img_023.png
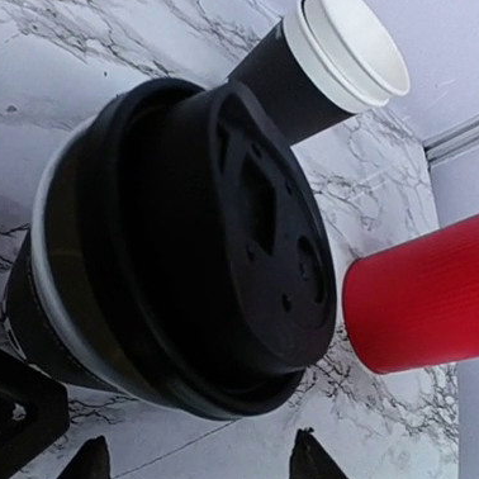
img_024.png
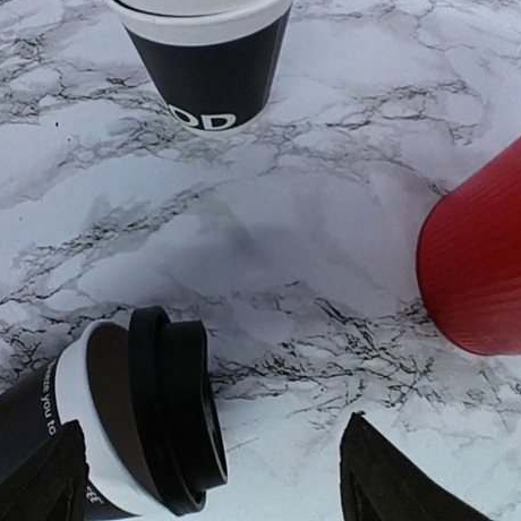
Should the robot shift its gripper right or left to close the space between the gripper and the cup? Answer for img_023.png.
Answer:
right
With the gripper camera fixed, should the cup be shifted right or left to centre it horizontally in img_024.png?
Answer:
right
